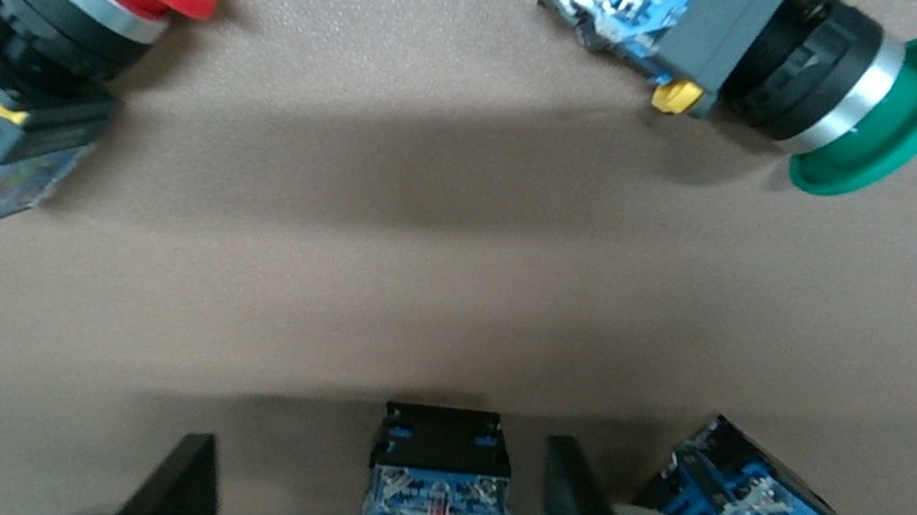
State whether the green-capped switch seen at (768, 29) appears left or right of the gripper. Right
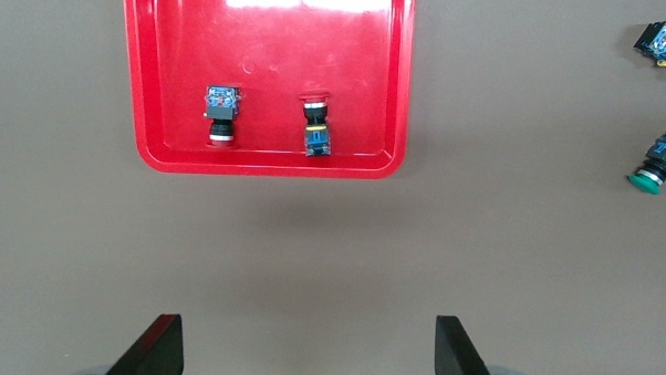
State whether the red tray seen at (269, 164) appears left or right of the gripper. Left
